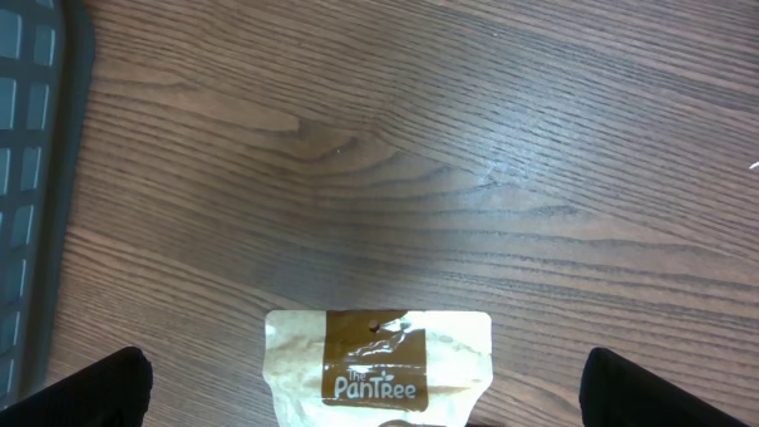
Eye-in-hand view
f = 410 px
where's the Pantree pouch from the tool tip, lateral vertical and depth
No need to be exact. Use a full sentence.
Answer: Getting the fingertips onto the Pantree pouch requires moving 1 centimeter to the right, 14 centimeters down and 13 centimeters forward.
